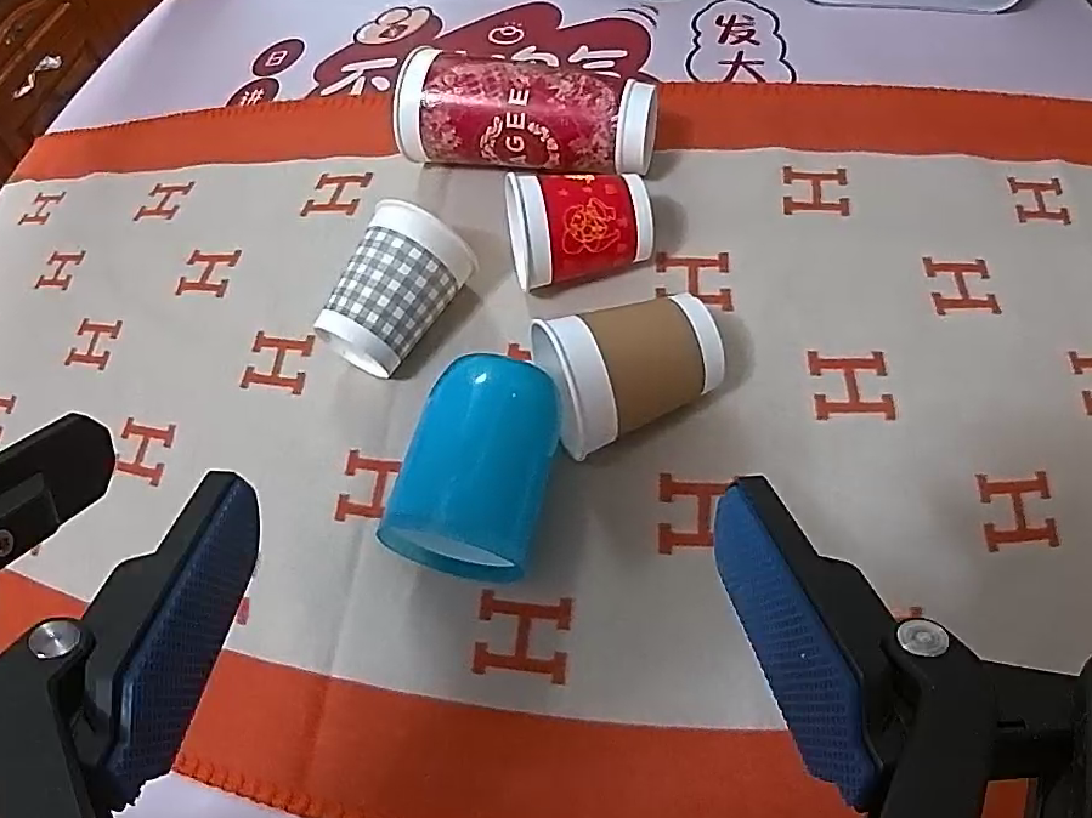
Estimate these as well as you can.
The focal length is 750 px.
**How far should the jaws open to grab the brown paper cup @ <624, 368>? Answer in cm.**
6

**What's the camera's distance to the small red cup @ <571, 226>? Answer in cm.**
41

**Please compute the straight-line distance between the blue cup @ <463, 510> and the brown paper cup @ <624, 368>. Answer in cm.**
10

